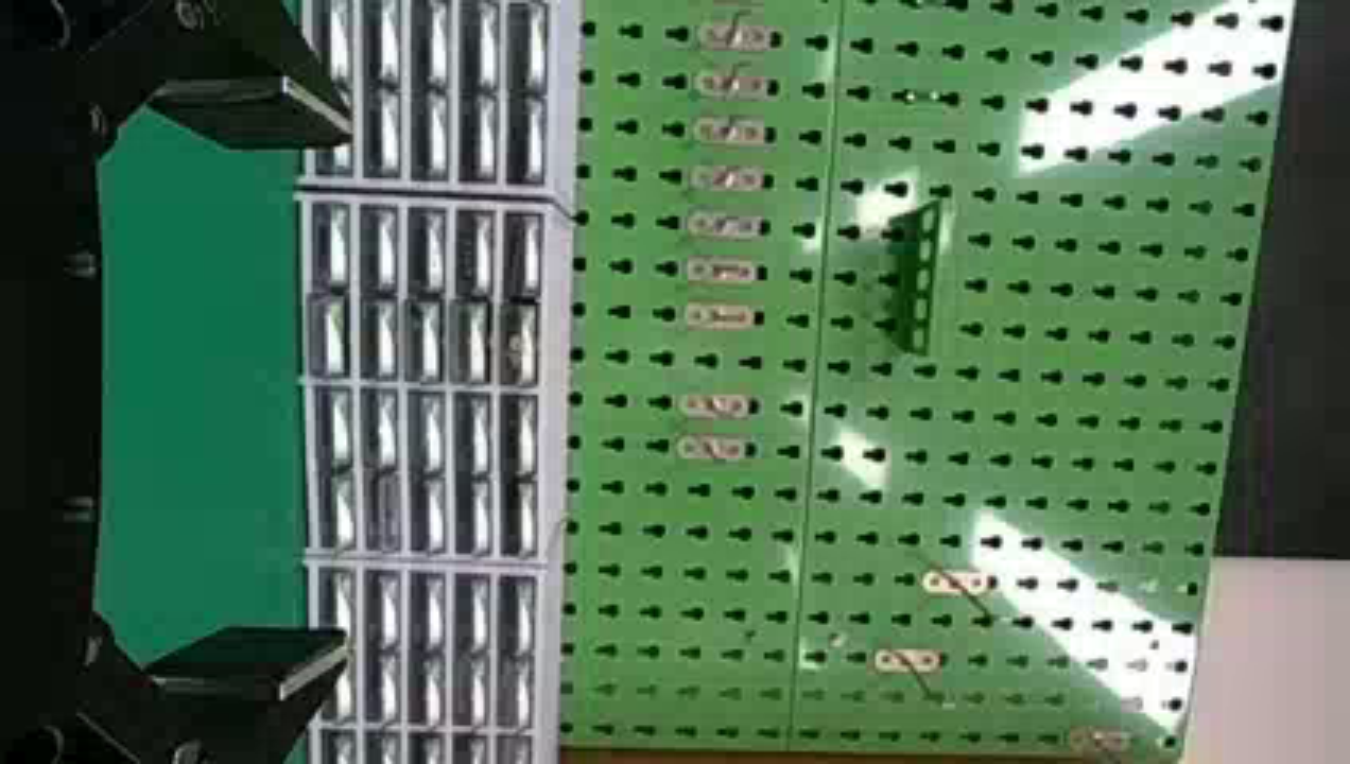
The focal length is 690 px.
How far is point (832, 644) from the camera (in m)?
0.817
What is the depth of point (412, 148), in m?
0.594
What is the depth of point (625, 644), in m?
0.812
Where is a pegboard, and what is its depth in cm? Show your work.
Pixel: (893, 574)
Edge pixels: (576, 362), (1234, 382)
Apparent size = √((1234 − 576)² + (382 − 362)²) = 658 px
Physical size ≈ 76.2 cm
Depth = focal length × physical size ÷ apparent size = 690 × 76.2 ÷ 658 = 79.9 cm
